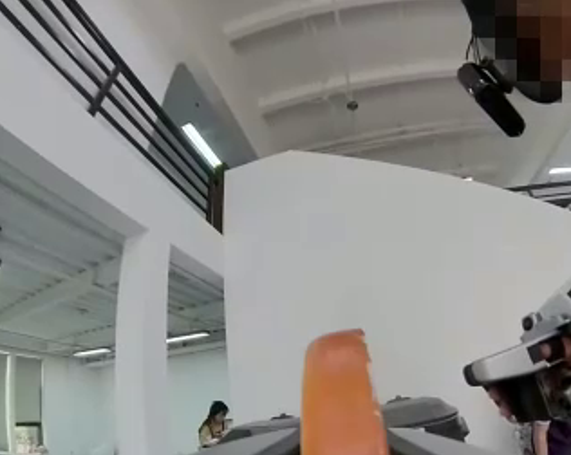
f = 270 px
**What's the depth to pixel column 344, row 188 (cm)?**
That's 263 cm.

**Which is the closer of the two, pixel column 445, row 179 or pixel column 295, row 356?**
Pixel column 295, row 356, by the look of it.

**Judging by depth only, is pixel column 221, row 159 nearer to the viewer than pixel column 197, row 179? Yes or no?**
No

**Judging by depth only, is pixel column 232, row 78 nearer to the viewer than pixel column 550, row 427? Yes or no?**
No

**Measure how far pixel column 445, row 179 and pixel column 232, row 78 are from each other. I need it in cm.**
roughly 355 cm

